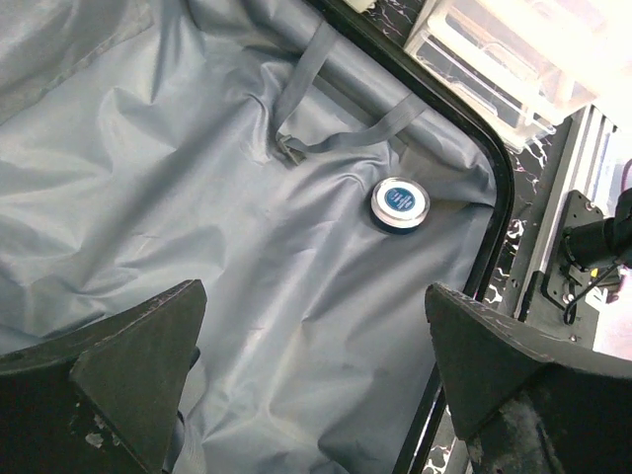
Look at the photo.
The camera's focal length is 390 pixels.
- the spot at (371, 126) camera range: 43.0 cm
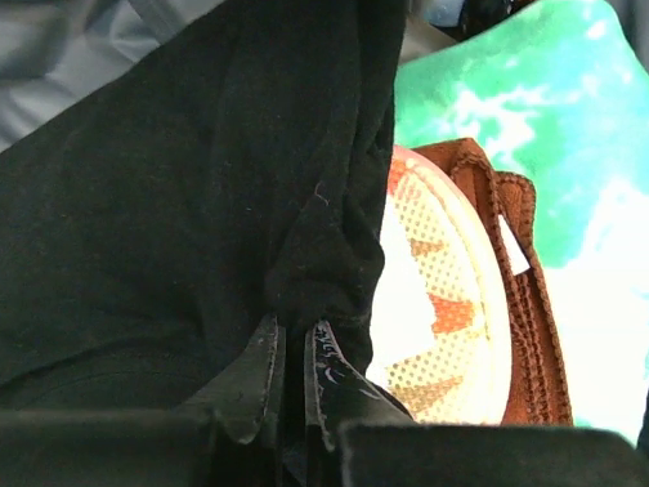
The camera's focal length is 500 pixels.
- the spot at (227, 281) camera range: 17.4 cm
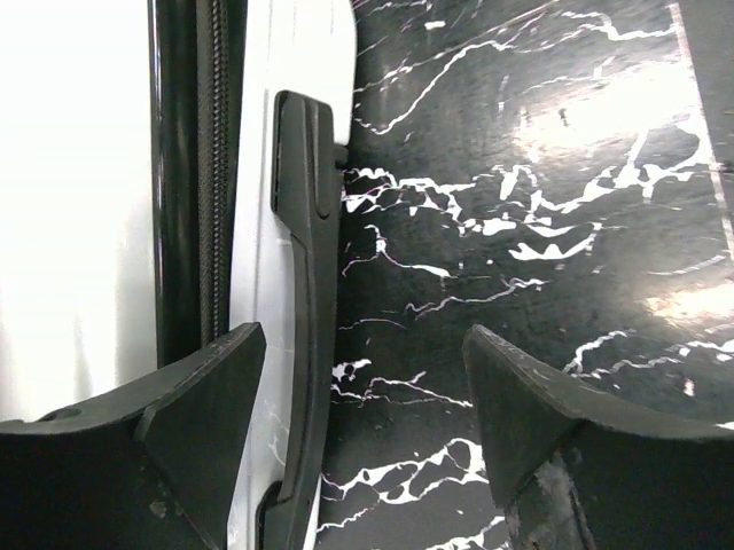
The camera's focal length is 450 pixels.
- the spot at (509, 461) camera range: 10.6 cm
